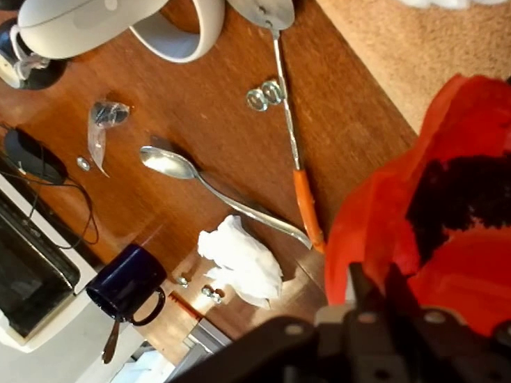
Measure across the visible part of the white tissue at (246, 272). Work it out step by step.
True size ≈ 10.8 cm
Endpoints: (210, 232), (270, 299)
Apparent size = √((270 - 210)² + (299 - 232)²) = 90 px
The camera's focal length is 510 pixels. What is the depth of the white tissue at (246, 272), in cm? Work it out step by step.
Distance = focal length · true size / apparent size = 510 · 10.8 / 90 = 61.2 cm
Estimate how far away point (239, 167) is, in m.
0.500
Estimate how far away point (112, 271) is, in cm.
78.6
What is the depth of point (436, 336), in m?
0.118
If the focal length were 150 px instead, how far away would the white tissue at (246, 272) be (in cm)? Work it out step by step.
Distance = focal length · true size / apparent size = 150 · 10.8 / 90 = 18.0 cm
